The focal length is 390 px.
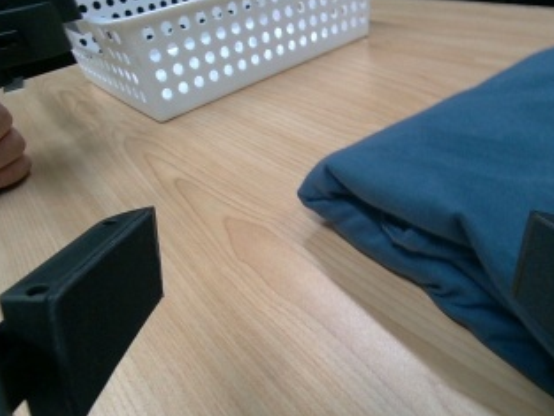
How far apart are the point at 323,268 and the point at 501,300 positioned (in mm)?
73

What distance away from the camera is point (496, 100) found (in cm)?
20.1

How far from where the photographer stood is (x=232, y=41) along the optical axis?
0.326 m

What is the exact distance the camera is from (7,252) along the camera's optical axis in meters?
0.217

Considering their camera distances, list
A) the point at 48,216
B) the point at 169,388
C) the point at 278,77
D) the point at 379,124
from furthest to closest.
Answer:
the point at 278,77
the point at 379,124
the point at 48,216
the point at 169,388

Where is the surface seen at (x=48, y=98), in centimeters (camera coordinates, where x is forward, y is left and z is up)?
(42.0, 24.3, 11.7)

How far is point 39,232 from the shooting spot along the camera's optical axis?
228mm

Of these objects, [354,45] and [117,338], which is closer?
[117,338]

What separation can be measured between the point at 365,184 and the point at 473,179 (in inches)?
1.58

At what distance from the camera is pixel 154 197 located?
0.238 metres

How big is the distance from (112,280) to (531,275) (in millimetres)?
88

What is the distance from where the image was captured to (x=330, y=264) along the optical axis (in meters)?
0.173

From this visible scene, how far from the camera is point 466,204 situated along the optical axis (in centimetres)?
12.2

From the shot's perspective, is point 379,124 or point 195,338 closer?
point 195,338

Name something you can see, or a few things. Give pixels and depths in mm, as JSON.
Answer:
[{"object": "basket", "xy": [232, 48], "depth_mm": 329}]

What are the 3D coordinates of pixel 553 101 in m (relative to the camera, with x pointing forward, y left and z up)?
(0.189, -0.142, 0.055)

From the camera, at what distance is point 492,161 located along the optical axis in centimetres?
15.6

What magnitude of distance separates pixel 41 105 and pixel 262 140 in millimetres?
270
